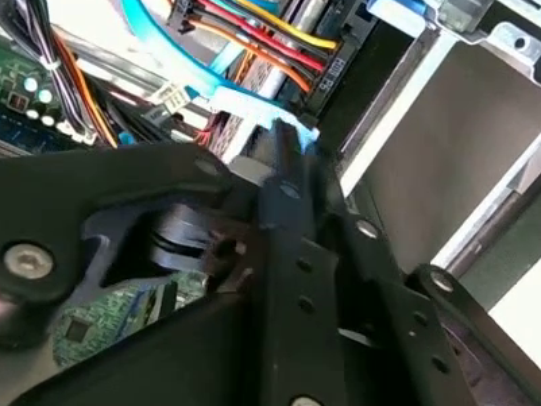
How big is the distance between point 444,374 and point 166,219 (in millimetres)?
57

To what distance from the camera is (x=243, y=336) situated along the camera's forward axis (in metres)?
0.083

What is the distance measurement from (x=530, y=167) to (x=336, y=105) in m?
0.064

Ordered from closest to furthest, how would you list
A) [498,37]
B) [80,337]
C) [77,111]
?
[498,37], [77,111], [80,337]

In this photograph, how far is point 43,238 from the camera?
0.242ft

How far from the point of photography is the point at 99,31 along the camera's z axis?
0.306m

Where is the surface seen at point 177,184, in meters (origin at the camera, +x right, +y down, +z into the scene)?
(-0.018, -0.004, 0.102)

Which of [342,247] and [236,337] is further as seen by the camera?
[342,247]

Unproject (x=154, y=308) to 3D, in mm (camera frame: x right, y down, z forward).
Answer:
(-73, 66, 335)

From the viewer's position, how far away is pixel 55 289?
0.068 m

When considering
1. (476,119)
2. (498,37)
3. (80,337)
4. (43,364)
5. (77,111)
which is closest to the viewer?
(43,364)

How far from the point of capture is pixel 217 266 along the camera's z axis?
112 millimetres

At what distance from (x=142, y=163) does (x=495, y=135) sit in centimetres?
16.0

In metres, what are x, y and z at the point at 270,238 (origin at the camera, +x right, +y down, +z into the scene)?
(0.000, 0.006, 0.098)

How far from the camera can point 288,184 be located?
0.123 meters

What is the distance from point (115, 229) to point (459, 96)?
210 mm

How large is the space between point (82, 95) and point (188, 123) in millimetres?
58

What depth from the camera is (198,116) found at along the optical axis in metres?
0.284

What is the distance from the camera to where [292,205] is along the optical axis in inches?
4.55

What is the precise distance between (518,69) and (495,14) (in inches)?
0.97

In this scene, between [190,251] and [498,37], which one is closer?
[190,251]

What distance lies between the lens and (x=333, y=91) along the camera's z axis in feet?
0.552

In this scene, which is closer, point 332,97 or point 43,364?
point 43,364
